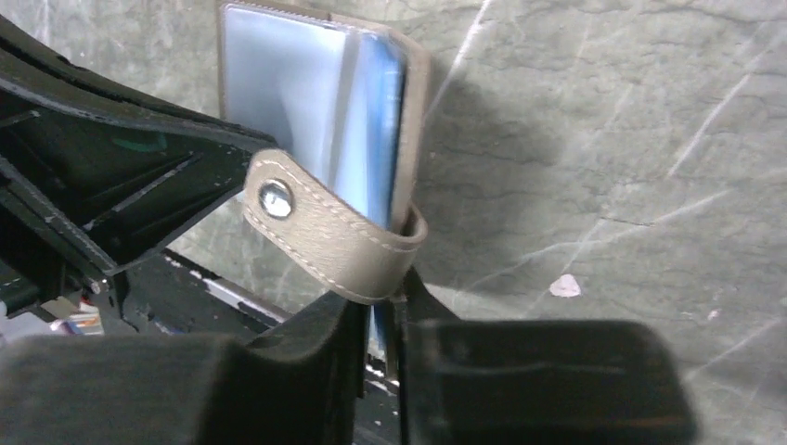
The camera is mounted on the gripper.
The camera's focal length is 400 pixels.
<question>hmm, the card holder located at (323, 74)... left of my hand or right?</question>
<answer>Confirmed: left.</answer>
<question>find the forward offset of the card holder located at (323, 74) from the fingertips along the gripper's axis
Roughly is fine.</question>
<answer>Approx. 7 centimeters.</answer>
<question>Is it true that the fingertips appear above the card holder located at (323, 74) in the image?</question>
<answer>No.</answer>
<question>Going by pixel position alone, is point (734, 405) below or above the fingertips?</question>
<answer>In the image, point (734, 405) is below the fingertips.</answer>
